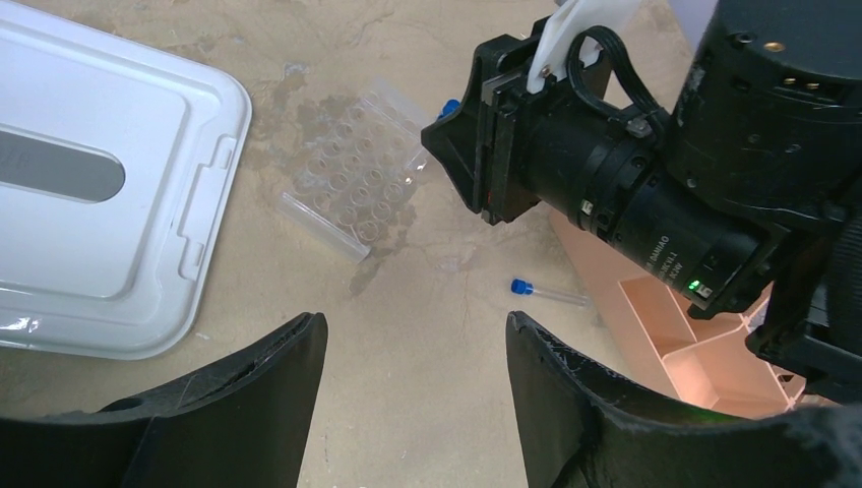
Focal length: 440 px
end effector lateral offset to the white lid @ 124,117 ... 20 centimetres to the left
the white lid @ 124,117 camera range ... 29 centimetres
